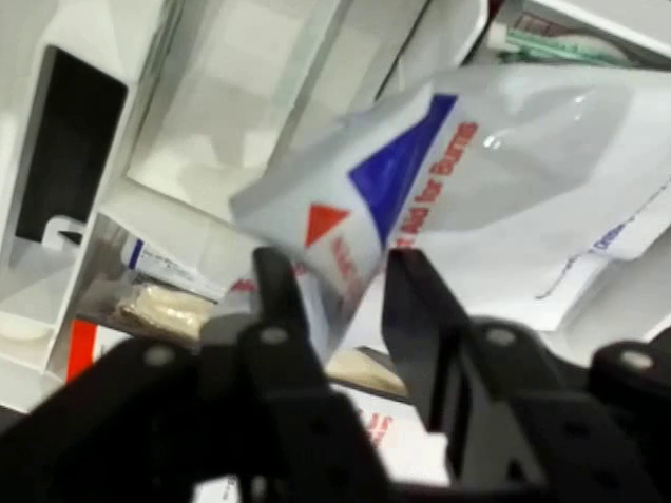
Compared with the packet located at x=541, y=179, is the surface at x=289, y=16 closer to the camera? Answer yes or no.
No.
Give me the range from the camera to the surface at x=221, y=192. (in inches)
9.1
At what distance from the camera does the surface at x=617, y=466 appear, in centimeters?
9.8
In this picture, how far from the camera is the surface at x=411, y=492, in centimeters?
9.9
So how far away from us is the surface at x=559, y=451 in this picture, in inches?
3.9
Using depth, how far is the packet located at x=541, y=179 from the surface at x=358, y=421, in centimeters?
8.5
